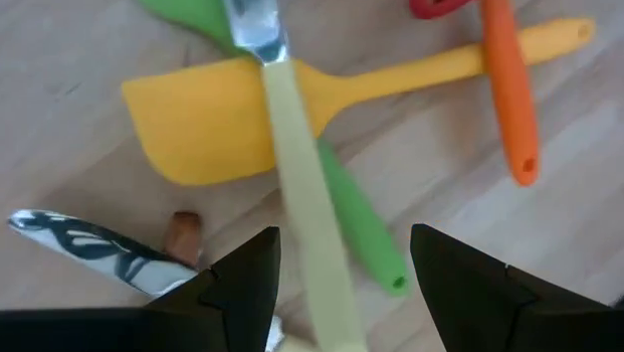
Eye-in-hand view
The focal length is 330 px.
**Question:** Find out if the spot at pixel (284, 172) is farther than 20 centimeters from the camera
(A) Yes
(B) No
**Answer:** B

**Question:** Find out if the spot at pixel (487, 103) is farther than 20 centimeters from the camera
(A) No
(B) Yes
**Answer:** A

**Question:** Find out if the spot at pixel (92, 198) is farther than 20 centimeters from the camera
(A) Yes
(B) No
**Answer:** B

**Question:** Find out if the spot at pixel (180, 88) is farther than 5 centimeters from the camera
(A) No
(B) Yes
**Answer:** B

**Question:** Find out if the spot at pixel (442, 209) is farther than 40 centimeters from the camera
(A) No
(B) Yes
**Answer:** A

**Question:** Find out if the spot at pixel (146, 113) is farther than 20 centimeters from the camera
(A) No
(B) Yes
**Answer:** A

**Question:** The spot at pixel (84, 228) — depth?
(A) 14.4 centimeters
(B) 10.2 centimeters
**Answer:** B

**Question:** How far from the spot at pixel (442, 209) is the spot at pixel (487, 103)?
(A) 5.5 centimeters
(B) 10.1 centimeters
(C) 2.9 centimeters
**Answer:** A

